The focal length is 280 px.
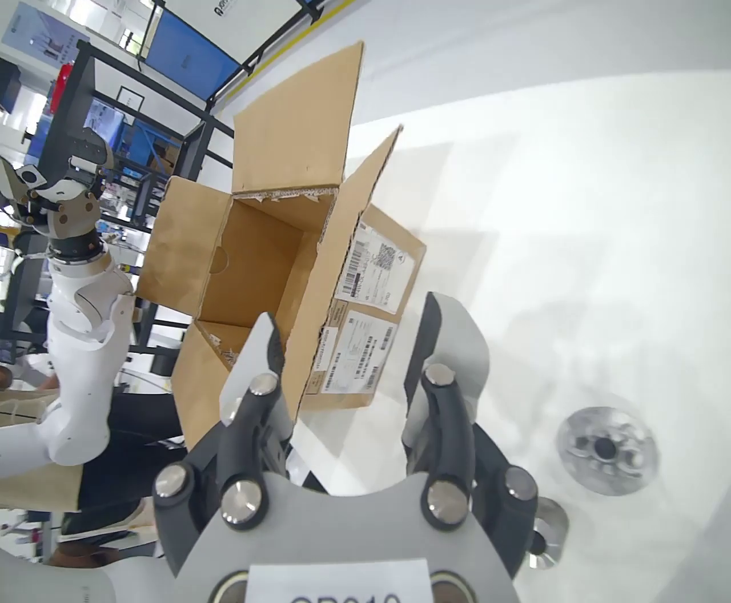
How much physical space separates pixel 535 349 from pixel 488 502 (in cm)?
22.8

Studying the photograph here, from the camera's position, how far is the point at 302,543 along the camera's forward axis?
0.198 ft

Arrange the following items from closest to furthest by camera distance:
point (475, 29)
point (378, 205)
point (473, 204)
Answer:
point (473, 204)
point (378, 205)
point (475, 29)

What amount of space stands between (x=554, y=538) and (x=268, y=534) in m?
0.244

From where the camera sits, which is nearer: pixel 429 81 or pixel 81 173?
pixel 81 173

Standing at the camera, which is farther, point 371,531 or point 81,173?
point 81,173

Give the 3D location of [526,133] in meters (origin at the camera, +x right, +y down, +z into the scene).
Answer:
(0.190, -0.193, 0.298)

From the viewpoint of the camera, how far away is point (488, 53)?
3.430 feet

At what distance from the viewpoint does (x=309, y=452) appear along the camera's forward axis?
434 millimetres

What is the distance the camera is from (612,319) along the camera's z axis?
8.75 inches

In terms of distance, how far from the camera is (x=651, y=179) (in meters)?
0.216

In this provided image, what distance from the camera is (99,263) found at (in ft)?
1.238

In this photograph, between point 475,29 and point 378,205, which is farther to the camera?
point 475,29

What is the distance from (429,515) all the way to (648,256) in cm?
28.1

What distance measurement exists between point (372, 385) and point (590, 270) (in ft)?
0.872

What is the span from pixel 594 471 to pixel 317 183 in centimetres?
32.9

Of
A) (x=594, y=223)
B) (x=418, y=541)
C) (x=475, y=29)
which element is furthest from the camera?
(x=475, y=29)

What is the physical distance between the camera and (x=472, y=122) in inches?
13.78

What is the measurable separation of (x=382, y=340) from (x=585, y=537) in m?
0.250

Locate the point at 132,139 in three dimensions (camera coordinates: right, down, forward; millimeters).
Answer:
(-2587, -1893, 2972)

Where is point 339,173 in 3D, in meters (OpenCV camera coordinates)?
(-0.019, -0.119, 0.252)

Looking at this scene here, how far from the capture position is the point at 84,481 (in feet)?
2.082

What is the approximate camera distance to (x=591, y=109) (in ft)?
0.843
